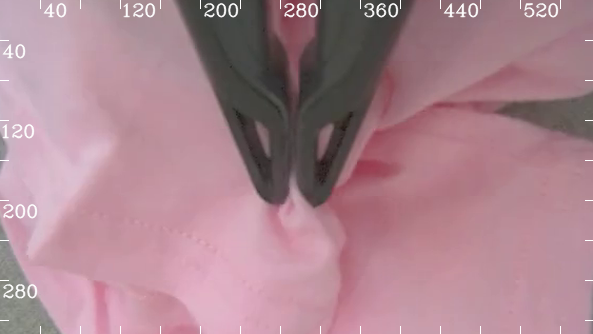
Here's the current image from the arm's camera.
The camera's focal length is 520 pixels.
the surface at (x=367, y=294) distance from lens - 132 millimetres
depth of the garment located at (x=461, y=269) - 130 millimetres
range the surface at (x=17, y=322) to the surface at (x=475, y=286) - 154 millimetres
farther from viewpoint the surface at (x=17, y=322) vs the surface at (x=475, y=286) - The surface at (x=17, y=322)
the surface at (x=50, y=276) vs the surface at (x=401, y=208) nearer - The surface at (x=401, y=208)
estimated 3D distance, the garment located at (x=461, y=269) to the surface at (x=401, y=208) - 22 millimetres
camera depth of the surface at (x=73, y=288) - 158 millimetres
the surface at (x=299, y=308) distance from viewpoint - 124 millimetres
